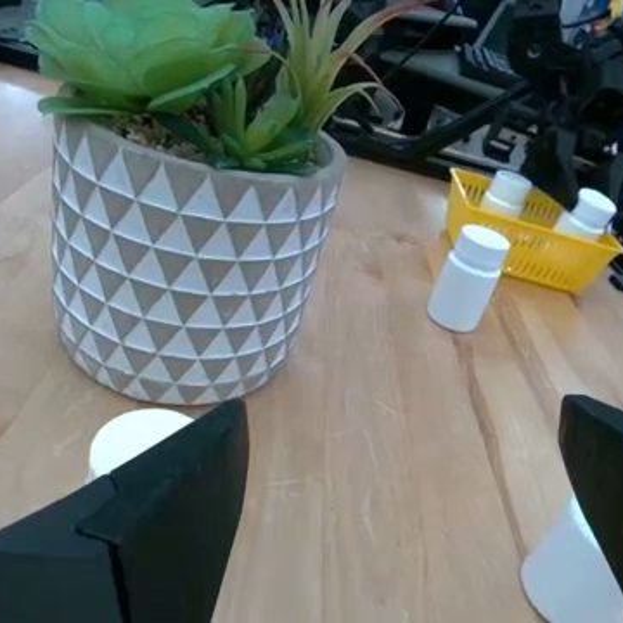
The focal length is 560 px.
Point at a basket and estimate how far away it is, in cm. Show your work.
Position in the image: (558, 260)
Edges: (450, 191), (598, 274)
Apparent span = √((598 - 450)² + (274 - 191)²) = 170 px
Real span ≈ 15.3 cm
Depth = focal length × real span / apparent span = 560 × 15.3 / 170 = 50.4 cm
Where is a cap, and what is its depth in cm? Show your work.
Position in the image: (480, 243)
Edges: (459, 238), (504, 257)
Apparent span = √((504 - 459)² + (257 - 238)²) = 49 px
Real span ≈ 3.3 cm
Depth = focal length × real span / apparent span = 560 × 3.3 / 49 = 37.7 cm
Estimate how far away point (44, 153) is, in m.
0.470
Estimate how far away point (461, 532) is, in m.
0.257
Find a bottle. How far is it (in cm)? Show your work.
Position in the image: (469, 277)
Edges: (445, 327), (490, 230)
Apparent span = √((490 - 445)² + (327 - 230)²) = 107 px
Real span ≈ 7.6 cm
Depth = focal length × real span / apparent span = 560 × 7.6 / 107 = 39.8 cm
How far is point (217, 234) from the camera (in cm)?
22.5
